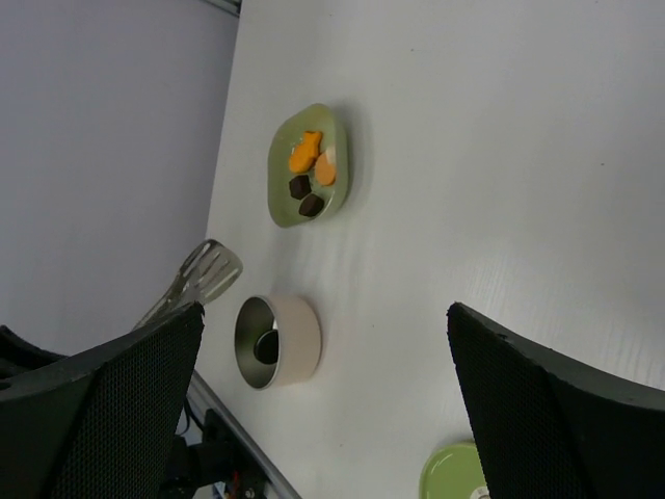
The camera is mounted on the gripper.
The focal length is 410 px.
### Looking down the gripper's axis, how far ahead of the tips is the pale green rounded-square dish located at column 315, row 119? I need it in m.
Estimated 0.382 meters.

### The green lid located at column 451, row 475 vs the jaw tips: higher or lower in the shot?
The green lid located at column 451, row 475 is lower in the shot.

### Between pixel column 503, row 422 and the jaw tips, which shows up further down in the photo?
In the photo, pixel column 503, row 422 appears further down.

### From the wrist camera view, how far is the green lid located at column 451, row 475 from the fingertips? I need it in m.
0.279 meters, roughly.

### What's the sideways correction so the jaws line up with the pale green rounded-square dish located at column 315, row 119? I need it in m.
Looks like 0.017 meters to the left.

